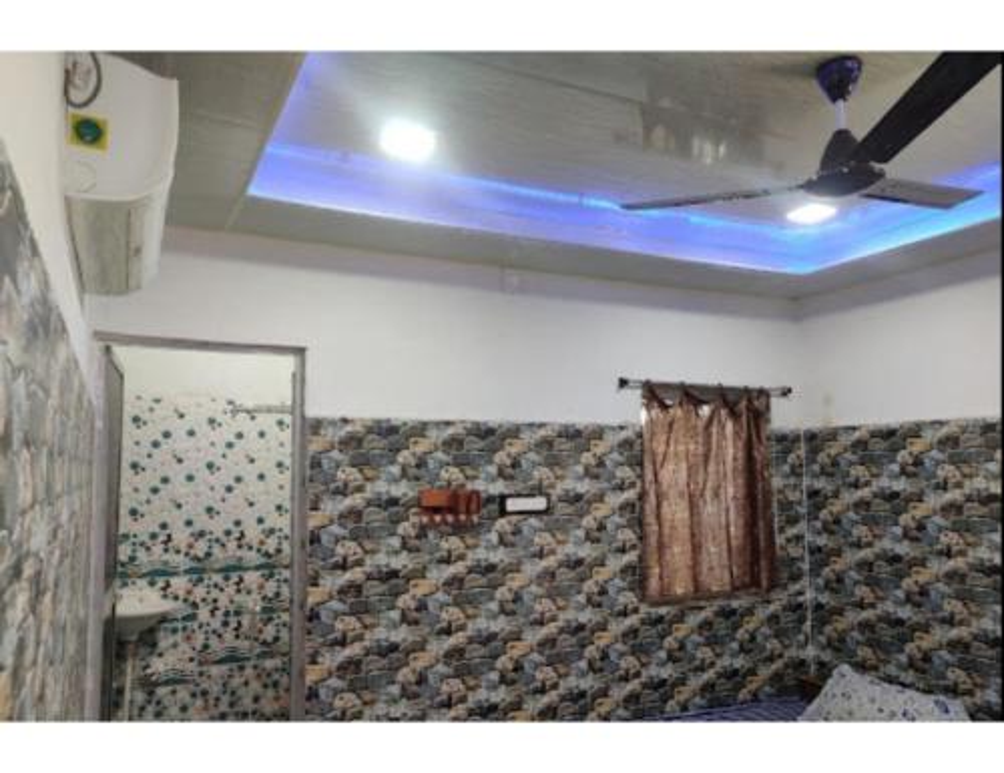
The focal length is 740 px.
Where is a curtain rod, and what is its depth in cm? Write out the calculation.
Location: (699, 386)
Endpoints: (617, 382), (794, 390)
Size in the image = sqrt((794 - 617)^2 + (390 - 382)^2) = 177 px
Actual size: about 73.9 cm
Depth = focal length * actual size / size in the image = 740 * 73.9 / 177 = 309.0 cm
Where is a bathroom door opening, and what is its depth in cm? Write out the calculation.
Location: (207, 531)
Endpoints: (207, 719), (211, 346)
Size in the image = sqrt((211 - 207)^2 + (719 - 346)^2) = 373 px
Actual size: about 131.3 cm
Depth = focal length * actual size / size in the image = 740 * 131.3 / 373 = 260.5 cm
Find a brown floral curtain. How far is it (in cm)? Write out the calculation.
Location: (705, 496)
Endpoints: (705, 595), (707, 400)
Size in the image = sqrt((707 - 705)^2 + (595 - 400)^2) = 195 px
Actual size: about 82.7 cm
Depth = focal length * actual size / size in the image = 740 * 82.7 / 195 = 313.8 cm
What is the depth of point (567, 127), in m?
2.651
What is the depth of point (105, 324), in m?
2.492
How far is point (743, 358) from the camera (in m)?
3.121
